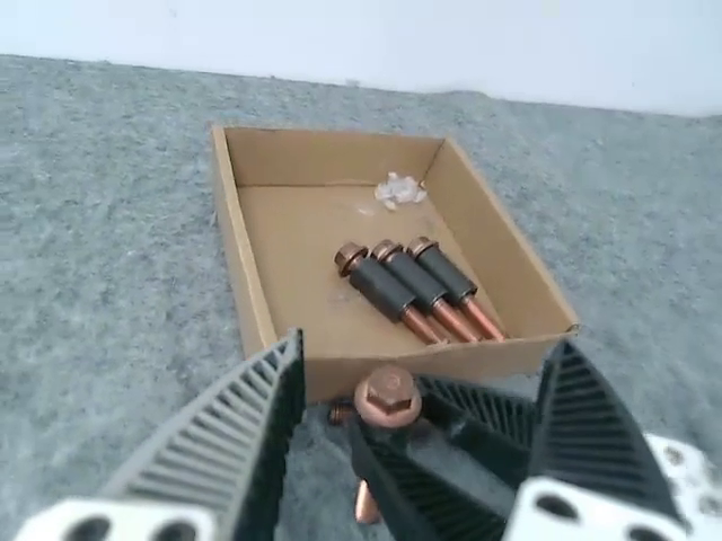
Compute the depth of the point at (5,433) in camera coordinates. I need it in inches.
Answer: 7.4 inches or so.
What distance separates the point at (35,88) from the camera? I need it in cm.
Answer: Roughly 33.0 centimeters.
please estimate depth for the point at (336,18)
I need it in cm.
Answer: 41.0 centimeters.
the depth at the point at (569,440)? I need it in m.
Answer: The camera is 0.087 meters from the point at (569,440).
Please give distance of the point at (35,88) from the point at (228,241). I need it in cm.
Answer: Straight line: 19.1 centimeters.
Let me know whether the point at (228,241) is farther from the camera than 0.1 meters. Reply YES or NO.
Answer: YES
